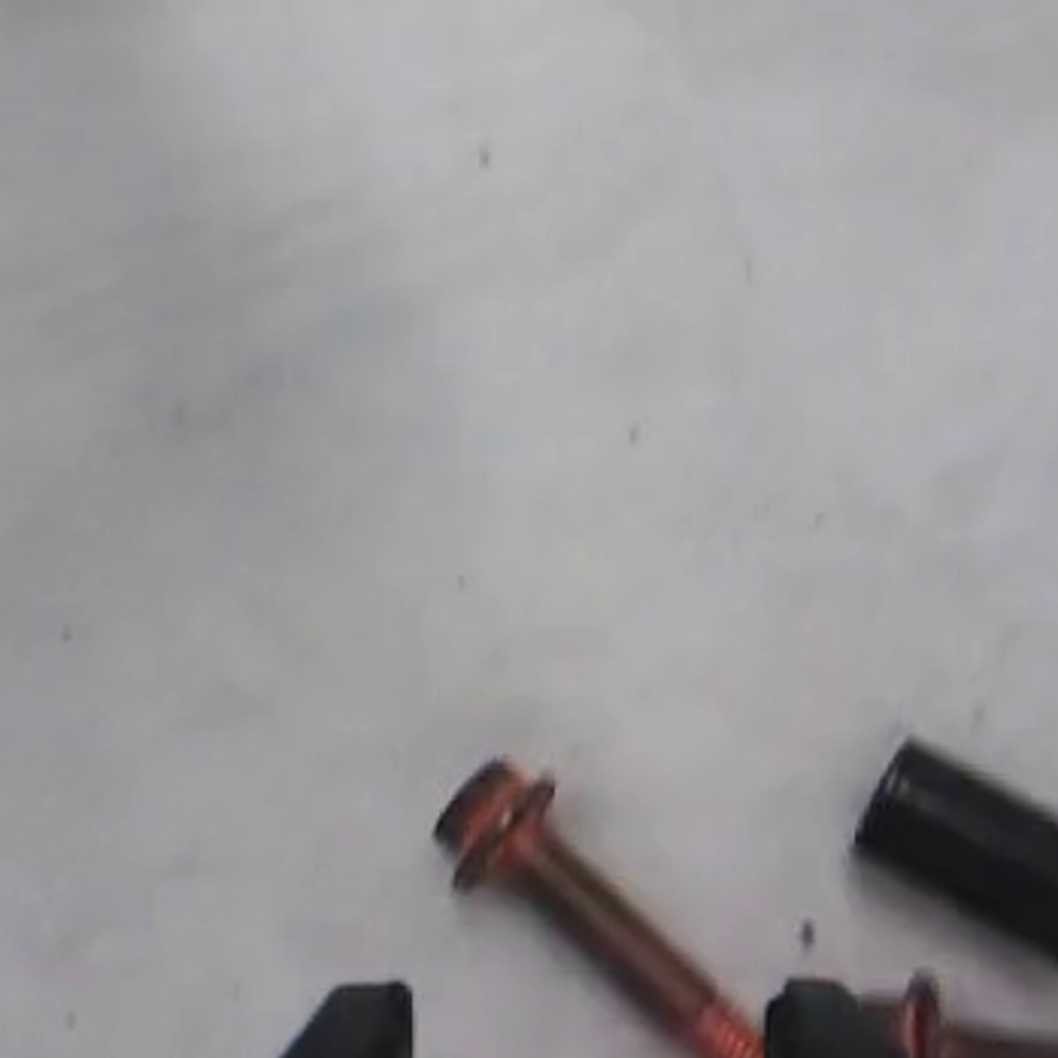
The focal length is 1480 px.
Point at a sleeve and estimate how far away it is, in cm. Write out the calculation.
Position in the image: (992, 853)
Endpoints: (961, 912), (1024, 798)
Apparent size = √((1024 - 961)² + (912 - 798)²) = 130 px
Physical size ≈ 1.8 cm
Depth = focal length · physical size / apparent size = 1480 · 1.8 / 130 = 20.5 cm
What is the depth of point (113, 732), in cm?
22.5
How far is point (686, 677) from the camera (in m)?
0.222
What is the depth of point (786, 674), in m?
0.221
